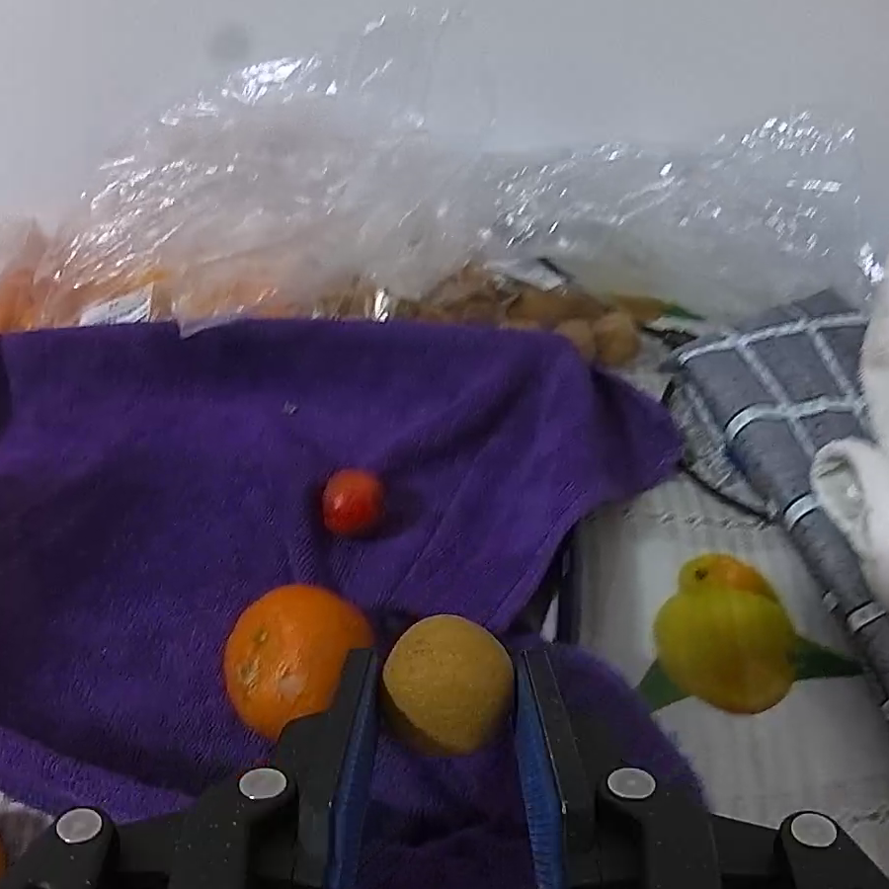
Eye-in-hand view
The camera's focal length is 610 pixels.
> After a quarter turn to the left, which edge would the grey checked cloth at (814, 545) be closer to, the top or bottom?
top
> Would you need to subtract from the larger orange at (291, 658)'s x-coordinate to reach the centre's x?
no
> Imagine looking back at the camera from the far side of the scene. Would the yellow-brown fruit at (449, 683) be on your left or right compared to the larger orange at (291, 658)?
left
